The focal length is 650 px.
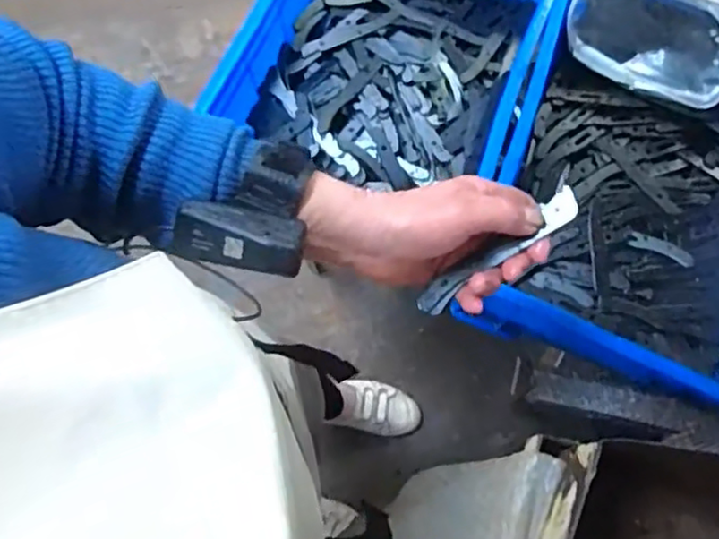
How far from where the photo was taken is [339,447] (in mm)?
1332

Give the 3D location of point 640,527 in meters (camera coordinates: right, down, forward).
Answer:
(0.282, 0.258, 0.633)

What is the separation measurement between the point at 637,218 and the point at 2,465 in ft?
2.05

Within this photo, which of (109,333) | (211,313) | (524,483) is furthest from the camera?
(524,483)

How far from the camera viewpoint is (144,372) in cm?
25.1

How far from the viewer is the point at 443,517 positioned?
62.0 cm

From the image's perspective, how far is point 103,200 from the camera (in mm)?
372

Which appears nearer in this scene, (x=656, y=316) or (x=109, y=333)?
(x=109, y=333)

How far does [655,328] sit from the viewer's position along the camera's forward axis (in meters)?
0.64

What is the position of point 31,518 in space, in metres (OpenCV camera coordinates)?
(-0.095, 0.073, 0.208)

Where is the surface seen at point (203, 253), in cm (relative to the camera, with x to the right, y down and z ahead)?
(-8.4, -0.9, 36.9)

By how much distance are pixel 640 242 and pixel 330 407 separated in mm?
772

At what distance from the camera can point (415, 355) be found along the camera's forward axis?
4.385ft

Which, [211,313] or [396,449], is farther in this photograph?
[396,449]

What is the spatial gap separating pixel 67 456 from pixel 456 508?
468mm

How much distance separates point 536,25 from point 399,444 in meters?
0.88

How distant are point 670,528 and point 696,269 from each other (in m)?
0.27

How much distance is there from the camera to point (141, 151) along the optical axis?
0.38 m

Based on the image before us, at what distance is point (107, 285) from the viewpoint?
0.852 ft

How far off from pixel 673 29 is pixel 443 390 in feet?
2.79

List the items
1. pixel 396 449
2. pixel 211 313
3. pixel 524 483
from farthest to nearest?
pixel 396 449
pixel 524 483
pixel 211 313

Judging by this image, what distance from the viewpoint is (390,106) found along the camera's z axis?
0.72 m

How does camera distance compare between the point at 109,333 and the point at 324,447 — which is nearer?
the point at 109,333
